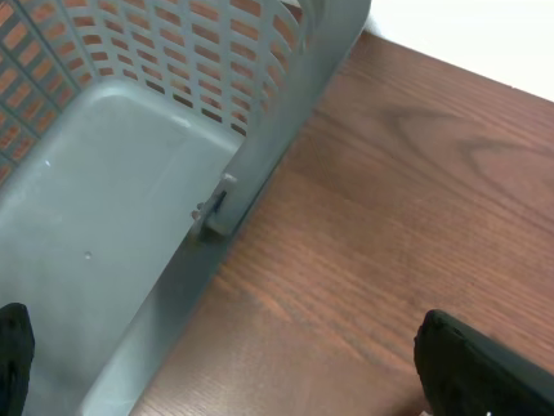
From the tips of the fingers, how far is it to the grey basket at (67, 94)? Report lengths in millimeters. Reply in plain English.
=> Distance from the fingertips to the grey basket at (67, 94): 415 mm.
